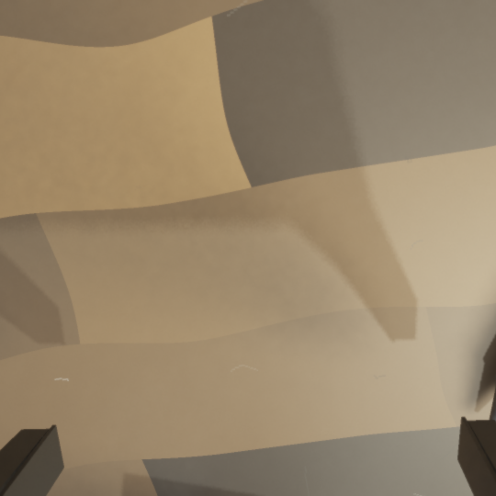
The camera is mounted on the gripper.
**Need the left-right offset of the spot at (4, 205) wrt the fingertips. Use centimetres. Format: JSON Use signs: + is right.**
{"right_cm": -6.8}

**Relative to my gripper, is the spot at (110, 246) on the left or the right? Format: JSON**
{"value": "left"}

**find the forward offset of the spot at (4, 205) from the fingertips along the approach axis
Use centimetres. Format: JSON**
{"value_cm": 3.1}

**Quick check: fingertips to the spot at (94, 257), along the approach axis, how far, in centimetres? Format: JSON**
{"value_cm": 3.1}

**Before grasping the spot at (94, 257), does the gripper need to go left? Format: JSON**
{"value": true}

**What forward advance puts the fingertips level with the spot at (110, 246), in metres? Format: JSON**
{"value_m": 0.031}

